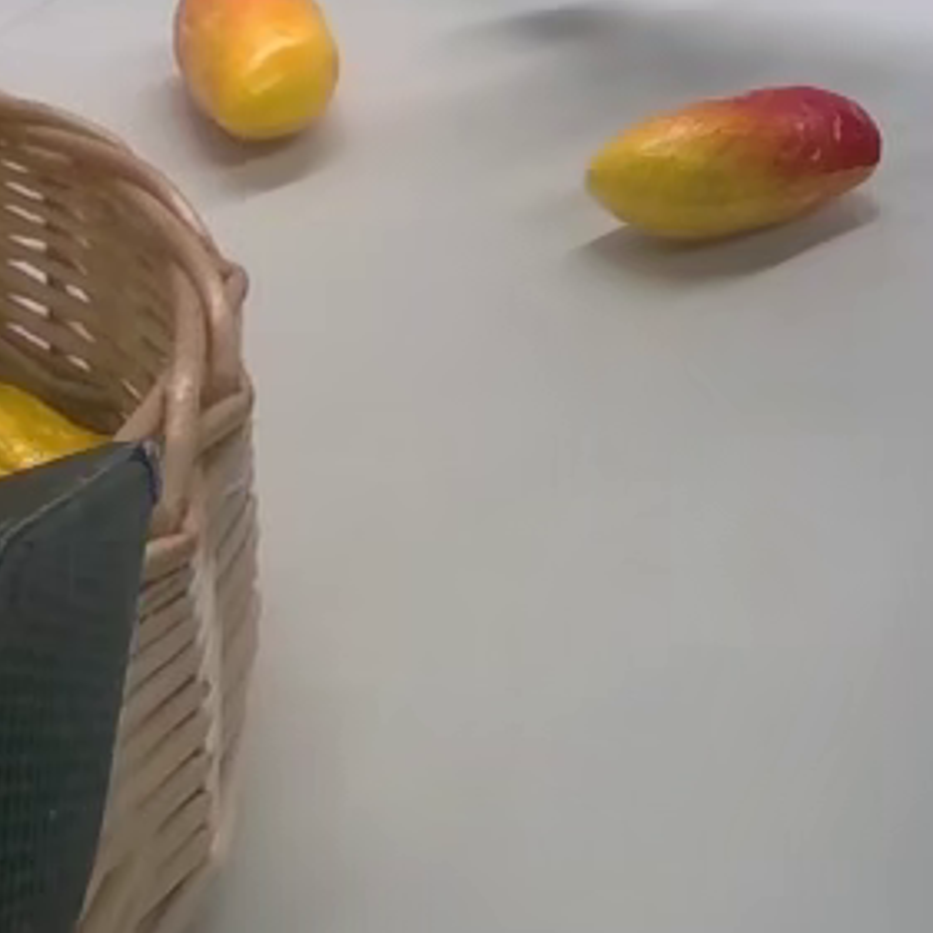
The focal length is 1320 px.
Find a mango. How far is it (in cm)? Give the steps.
Pixel: (742, 164)
Endpoints: (721, 101), (750, 230)
Apparent size = sqrt((750 - 721)^2 + (230 - 101)^2) = 132 px
Real size ≈ 4.4 cm
Depth = focal length * real size / apparent size = 1320 * 4.4 / 132 = 44.0 cm
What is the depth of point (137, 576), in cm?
9.7
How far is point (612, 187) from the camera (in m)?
0.425
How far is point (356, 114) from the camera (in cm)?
50.9
